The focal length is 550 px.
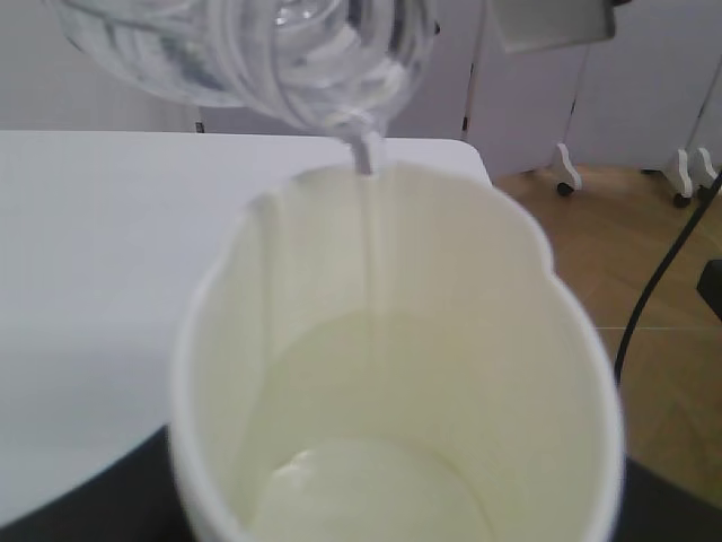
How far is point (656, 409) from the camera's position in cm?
117.3

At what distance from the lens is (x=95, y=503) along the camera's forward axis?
2.72 inches

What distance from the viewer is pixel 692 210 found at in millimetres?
1852

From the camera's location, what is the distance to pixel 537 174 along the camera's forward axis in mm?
2022

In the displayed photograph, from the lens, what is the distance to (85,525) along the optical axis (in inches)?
2.50

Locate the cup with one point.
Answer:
(396, 373)

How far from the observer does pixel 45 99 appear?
2.868 ft

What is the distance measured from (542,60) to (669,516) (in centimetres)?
182.1

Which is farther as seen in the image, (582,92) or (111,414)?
(582,92)

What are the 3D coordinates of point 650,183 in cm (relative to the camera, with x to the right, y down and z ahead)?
(103.1, -24.6, 199.7)

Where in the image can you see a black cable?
[661, 268]

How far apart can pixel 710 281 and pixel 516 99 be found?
5.014 ft

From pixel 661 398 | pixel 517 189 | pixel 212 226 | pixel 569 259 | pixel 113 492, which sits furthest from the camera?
pixel 517 189

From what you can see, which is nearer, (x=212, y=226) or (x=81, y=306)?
(x=81, y=306)

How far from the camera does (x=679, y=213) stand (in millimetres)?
1836

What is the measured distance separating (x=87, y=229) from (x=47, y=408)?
162 mm

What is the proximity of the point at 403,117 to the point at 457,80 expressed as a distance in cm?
19.1

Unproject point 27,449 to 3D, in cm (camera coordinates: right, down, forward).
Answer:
(-15.2, 9.0, 25.5)

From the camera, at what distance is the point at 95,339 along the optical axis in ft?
1.028
